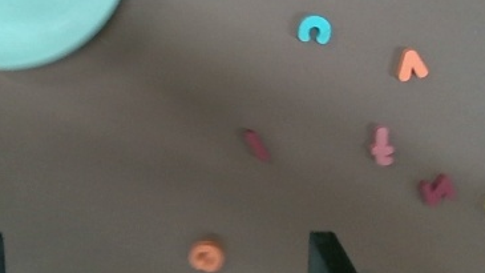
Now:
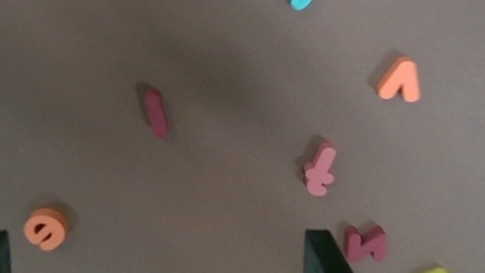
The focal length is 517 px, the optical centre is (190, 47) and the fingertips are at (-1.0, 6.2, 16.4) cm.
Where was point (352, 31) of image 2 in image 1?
[365, 44]
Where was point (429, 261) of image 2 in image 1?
out of view
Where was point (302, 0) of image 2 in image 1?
[324, 37]
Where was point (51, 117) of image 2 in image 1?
[186, 173]
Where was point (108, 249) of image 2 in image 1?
[255, 257]
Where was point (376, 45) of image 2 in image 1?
[385, 48]
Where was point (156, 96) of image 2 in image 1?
[252, 134]
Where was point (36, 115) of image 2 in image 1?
[175, 174]
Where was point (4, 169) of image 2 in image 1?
[164, 220]
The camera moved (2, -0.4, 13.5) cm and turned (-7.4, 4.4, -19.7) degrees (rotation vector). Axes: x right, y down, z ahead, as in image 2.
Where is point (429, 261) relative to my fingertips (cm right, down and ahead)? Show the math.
In image 1: out of view, so can't triangulate
Estimated depth ~ 33.4 cm
Right of the camera ~ 15.7 cm
Down from the camera ~ 14.0 cm
From the fingertips = (right, down, depth) - fingertips = (15.7, 14.0, 33.4) - (-1.0, 6.2, 16.4) = (16.7, 7.8, 17.0) cm
Is that point where the fingertips would close? no
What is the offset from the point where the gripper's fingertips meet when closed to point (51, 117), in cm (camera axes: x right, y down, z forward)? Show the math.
In image 1: (186, 173)
Lens distortion: small
Corrected for the turn = (186, 173) rotated by (7.4, -4.4, 19.7) degrees = (117, 91)
Parallax in x = 117 - 51 = 66 px
Pixels from centre = 117 - 190 = -73 px
Depth = (focal length * move right - pixels from centre * move ahead) / parallax = (517 * 2 - (-73) * 13.5) / 66 = (1034 - (-985.5)) / 66 = 2019.5 / 66 = 30.6 cm
Right of the camera = (x - centre x) * depth / focal length = (51 - 190) * 30.6 / 517 = -8.2 cm
Down from the camera = (y - centre y) * depth / focal length = (117 - 47) * 30.6 / 517 = 4.1 cm
From the fingertips = (right, down, depth) - fingertips = (-8.2, 4.1, 30.6) - (-1.0, 6.2, 16.4) = (-7.2, -2.1, 14.2) cm
Is that point where the fingertips would close? no
